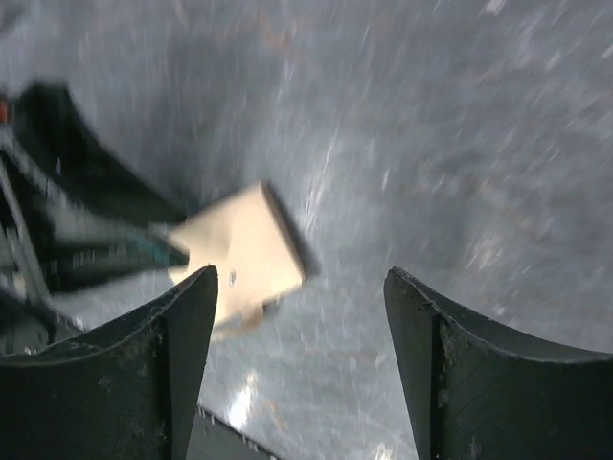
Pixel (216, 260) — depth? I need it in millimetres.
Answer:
279 mm
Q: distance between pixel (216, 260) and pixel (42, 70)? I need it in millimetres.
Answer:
248 mm
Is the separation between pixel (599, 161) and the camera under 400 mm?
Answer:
Yes
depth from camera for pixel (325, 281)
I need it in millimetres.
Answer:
269 mm
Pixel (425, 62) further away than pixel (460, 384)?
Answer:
Yes
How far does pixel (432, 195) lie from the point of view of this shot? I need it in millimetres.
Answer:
237 mm
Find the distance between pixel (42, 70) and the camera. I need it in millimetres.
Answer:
338 mm
